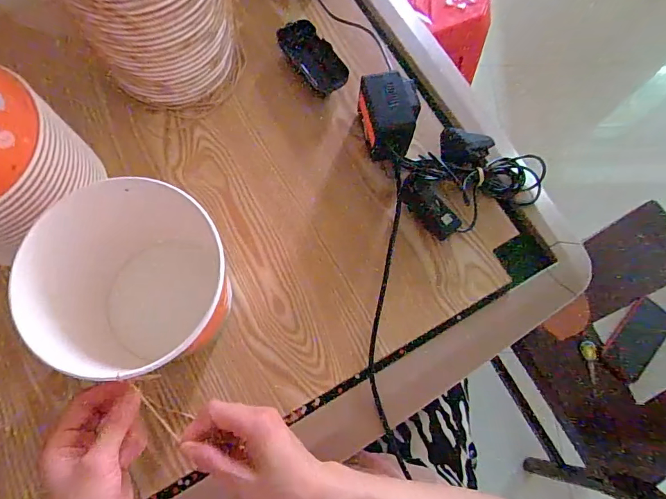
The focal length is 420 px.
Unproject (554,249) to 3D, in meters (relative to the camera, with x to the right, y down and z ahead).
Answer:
(0.267, 0.000, 0.505)

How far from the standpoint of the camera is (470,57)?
90.8 centimetres

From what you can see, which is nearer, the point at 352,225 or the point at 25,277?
the point at 25,277

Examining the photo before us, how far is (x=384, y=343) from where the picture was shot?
17.99 inches

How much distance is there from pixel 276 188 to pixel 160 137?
156 millimetres

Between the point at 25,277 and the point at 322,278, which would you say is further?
the point at 322,278

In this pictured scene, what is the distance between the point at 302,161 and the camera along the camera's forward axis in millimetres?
521

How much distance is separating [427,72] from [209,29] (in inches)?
11.73

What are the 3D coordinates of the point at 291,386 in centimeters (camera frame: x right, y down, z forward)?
(-4.4, 14.6, 44.6)

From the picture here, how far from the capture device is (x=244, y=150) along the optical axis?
522mm

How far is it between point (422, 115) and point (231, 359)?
1.255 feet

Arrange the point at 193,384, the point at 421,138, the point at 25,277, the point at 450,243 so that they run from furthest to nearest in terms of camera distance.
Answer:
the point at 421,138 → the point at 450,243 → the point at 193,384 → the point at 25,277

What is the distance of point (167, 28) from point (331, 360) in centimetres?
38.6

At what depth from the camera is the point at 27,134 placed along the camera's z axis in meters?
0.360

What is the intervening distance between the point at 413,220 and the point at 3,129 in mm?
390

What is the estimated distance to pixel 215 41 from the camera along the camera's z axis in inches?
18.98

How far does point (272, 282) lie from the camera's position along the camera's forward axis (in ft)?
1.556

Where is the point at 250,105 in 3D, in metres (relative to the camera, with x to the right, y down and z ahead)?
(-0.106, -0.185, 0.538)

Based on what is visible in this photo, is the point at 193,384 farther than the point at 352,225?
No

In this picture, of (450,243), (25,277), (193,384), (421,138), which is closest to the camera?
(25,277)

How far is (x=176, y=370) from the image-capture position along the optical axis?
0.436 meters

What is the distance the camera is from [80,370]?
31.1 centimetres

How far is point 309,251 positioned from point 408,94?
20.8cm
